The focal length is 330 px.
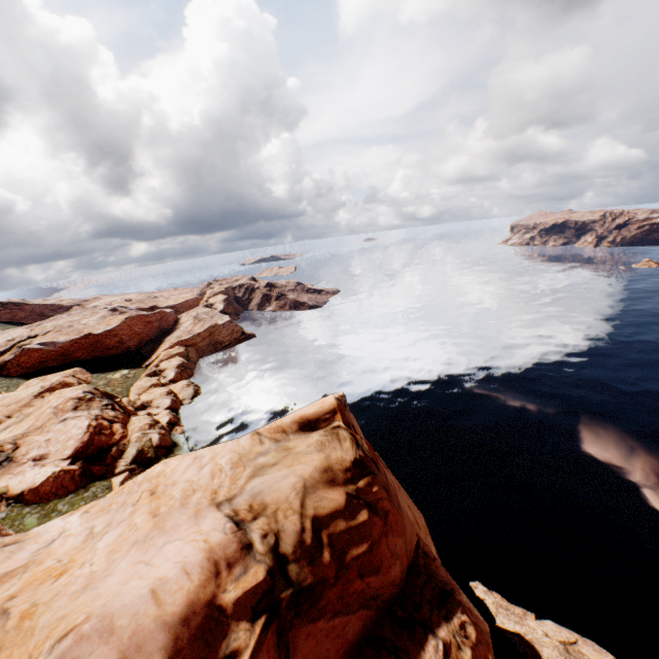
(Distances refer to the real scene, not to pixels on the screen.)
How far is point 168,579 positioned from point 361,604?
6212 millimetres

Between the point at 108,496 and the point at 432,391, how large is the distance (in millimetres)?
47407

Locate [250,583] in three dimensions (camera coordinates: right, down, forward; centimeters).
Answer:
(-221, 711, 923)

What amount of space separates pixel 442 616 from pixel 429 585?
102 centimetres

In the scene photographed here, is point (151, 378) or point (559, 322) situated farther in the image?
point (559, 322)

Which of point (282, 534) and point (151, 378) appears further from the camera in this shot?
point (151, 378)

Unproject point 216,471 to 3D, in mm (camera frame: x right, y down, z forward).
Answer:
(-4438, 5573, 12969)

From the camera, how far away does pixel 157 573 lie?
9109 millimetres

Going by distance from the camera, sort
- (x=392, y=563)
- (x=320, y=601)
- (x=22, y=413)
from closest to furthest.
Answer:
1. (x=320, y=601)
2. (x=392, y=563)
3. (x=22, y=413)

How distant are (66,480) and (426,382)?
50417mm

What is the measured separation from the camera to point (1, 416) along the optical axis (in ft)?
158

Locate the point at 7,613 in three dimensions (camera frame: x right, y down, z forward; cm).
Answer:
(-780, 688, 799)

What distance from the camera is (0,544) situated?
10.8 meters

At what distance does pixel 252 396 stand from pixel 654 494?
2076 inches

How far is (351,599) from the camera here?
10609 mm

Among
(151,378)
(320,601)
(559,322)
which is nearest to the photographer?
(320,601)

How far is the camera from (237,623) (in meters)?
8.42

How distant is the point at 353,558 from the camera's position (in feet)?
35.9

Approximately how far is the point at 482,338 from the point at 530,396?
23.8 metres

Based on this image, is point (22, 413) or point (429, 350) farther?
point (429, 350)

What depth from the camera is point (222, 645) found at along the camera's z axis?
8.02m

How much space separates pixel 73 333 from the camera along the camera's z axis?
7781cm

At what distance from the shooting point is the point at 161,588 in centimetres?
855
